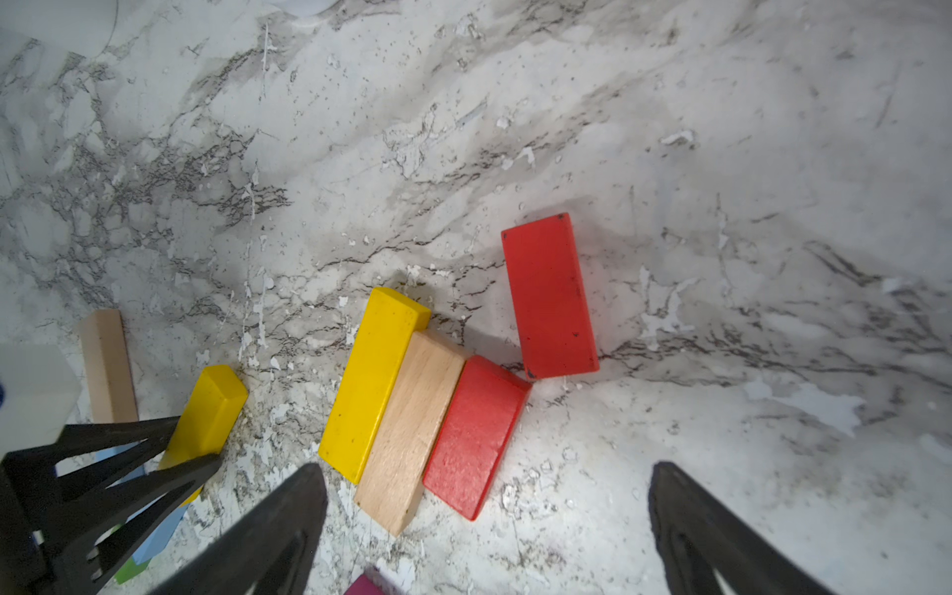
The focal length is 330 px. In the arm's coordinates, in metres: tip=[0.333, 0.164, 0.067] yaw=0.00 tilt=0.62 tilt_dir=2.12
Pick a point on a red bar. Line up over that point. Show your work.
Red bar: at (476, 438)
Going straight down, the gripper lands at: (528, 420)
Error right in the image ≈ -0.021 m
Error up in the image ≈ -0.006 m
Image right, in the arm's axes = (cos(yaw), sin(yaw)) = (cos(0.00), sin(0.00)) = (1.000, 0.000)
Image up, in the arm's axes = (-sin(yaw), cos(yaw)) = (0.000, 1.000)
Move = error right × image right + error up × image up = -0.021 × (1.000, 0.000) + (-0.006) × (0.000, 1.000) = (-0.021, -0.006) m
Goal = tip + move = (0.333, 0.164) + (-0.021, -0.006) = (0.312, 0.158) m
Length of the move = √((-0.021)² + (-0.006)²) = 0.022 m
Lined up before the move (within 0.02 m)? 0.022 ≥ 0.02, so no
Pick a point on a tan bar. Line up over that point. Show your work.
Tan bar: at (411, 428)
Going straight down, the gripper lands at: (528, 420)
Error right in the image ≈ -0.054 m
Error up in the image ≈ -0.006 m
Image right, in the arm's axes = (cos(yaw), sin(yaw)) = (cos(0.00), sin(0.00)) = (1.000, 0.000)
Image up, in the arm's axes = (-sin(yaw), cos(yaw)) = (0.000, 1.000)
Move = error right × image right + error up × image up = -0.054 × (1.000, 0.000) + (-0.006) × (0.000, 1.000) = (-0.054, -0.006) m
Goal = tip + move = (0.333, 0.164) + (-0.054, -0.006) = (0.279, 0.158) m
Length of the move = √((-0.054)² + (-0.006)²) = 0.054 m
Lined up before the move (within 0.02 m)? 0.054 ≥ 0.02, so no
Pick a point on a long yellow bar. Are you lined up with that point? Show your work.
Long yellow bar: at (371, 381)
Going straight down, the gripper lands at: (528, 420)
Error right in the image ≈ -0.077 m
Error up in the image ≈ 0.013 m
Image right, in the arm's axes = (cos(yaw), sin(yaw)) = (cos(0.00), sin(0.00)) = (1.000, 0.000)
Image up, in the arm's axes = (-sin(yaw), cos(yaw)) = (0.000, 1.000)
Move = error right × image right + error up × image up = -0.077 × (1.000, 0.000) + 0.013 × (0.000, 1.000) = (-0.077, 0.013) m
Goal = tip + move = (0.333, 0.164) + (-0.077, 0.013) = (0.256, 0.177) m
Length of the move = √((-0.077)² + 0.013²) = 0.078 m
Lined up (within 0.02 m)? 0.078 ≥ 0.02, so no
